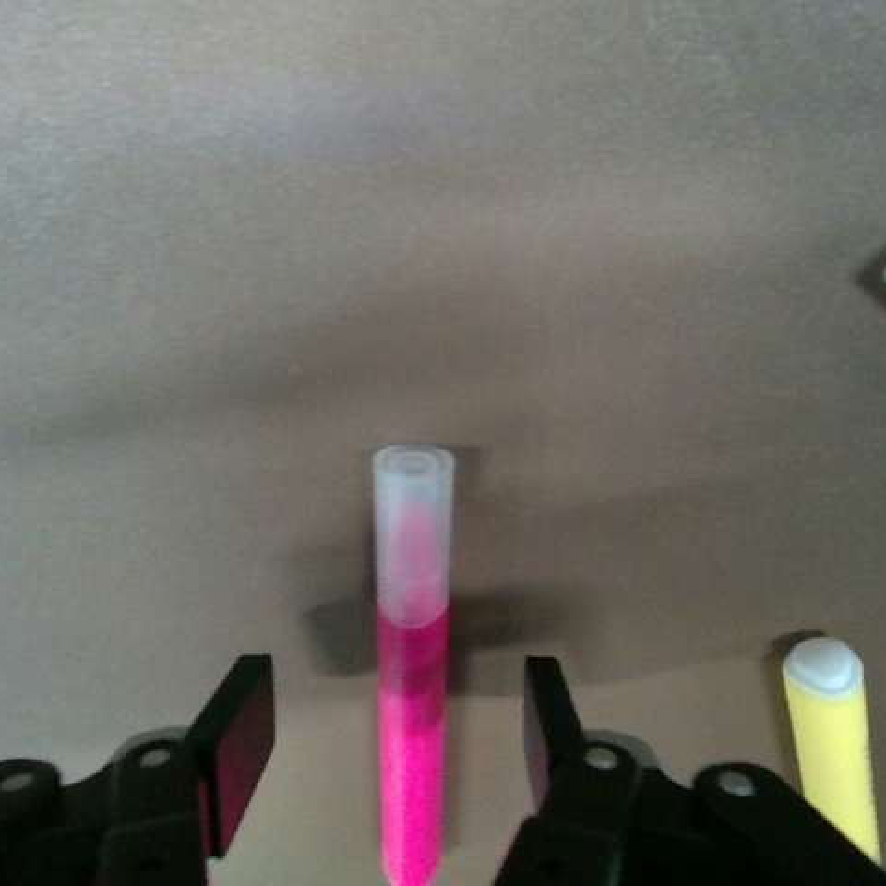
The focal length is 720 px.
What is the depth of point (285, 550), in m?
0.16
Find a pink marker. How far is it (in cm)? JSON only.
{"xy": [412, 722], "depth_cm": 16.3}
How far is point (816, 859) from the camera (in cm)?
9.0
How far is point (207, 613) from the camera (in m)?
0.17
